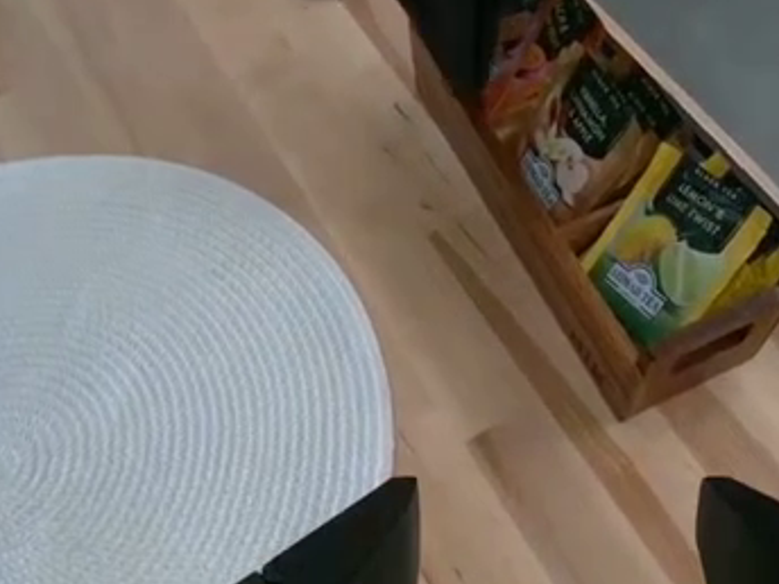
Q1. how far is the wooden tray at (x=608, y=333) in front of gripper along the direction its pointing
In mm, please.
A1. Still 214mm.

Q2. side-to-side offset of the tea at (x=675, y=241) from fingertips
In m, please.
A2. Close to 0.066m right.

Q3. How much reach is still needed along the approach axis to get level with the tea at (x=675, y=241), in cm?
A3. 22.5cm along the approach axis.

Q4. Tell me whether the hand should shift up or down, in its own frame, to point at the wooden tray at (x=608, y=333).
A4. Shift down.

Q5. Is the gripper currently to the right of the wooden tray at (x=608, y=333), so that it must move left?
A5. No.

